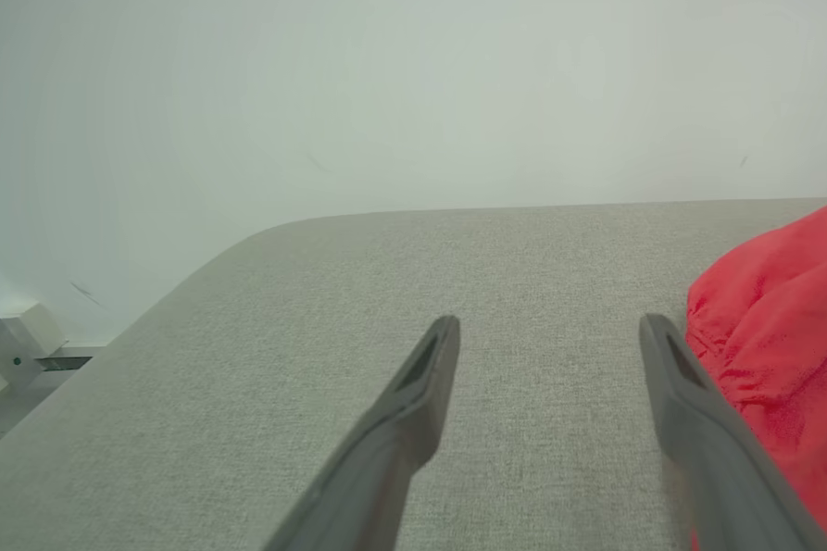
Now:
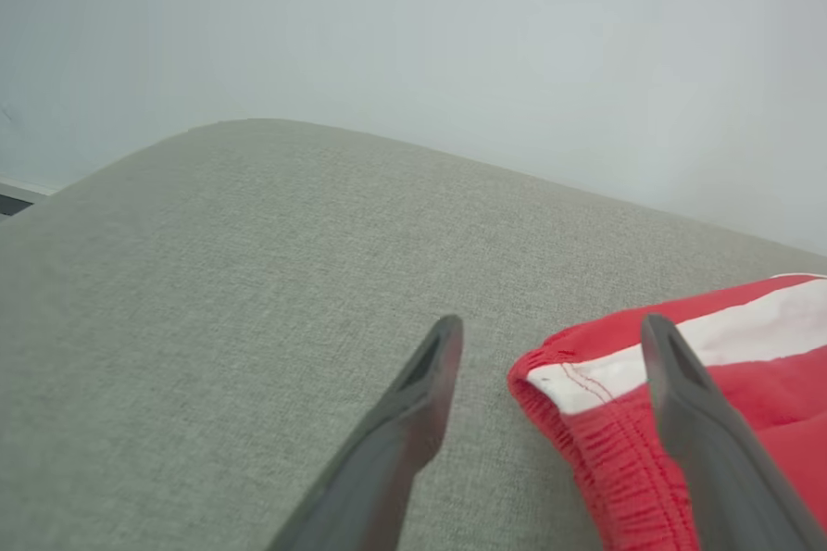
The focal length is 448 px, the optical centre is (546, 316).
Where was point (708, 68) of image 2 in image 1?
[596, 89]
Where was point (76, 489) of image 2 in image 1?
[231, 418]
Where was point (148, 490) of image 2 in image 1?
[272, 408]
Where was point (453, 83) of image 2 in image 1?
[412, 162]
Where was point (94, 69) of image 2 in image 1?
[143, 234]
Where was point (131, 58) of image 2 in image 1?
[170, 217]
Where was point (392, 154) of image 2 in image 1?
[377, 219]
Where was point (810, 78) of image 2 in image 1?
[676, 70]
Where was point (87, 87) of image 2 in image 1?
[140, 249]
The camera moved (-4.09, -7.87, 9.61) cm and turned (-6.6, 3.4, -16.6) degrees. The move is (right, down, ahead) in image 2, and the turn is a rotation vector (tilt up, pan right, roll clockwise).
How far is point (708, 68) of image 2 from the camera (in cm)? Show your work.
In image 1: (596, 89)
Lens distortion: small
Without the rotation = (596, 89) rotated by (6.6, -3.4, 16.6) degrees = (646, 45)
Disparity in x = 646 - 708 = -62 px
Pixels from centre = 646 - 546 = 100 px
Depth = (focal length * move right - pixels from centre * move ahead) / disparity = (448 * (-4.09) - 100 * 9.61) / (-62) = (-1832.32 - 961) / (-62) = -2793.32 / (-62) = 45.1 cm
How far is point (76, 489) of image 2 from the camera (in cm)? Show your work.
In image 1: (231, 418)
Lens distortion: too large to triangulate
Depth by eye: about 13.1 cm
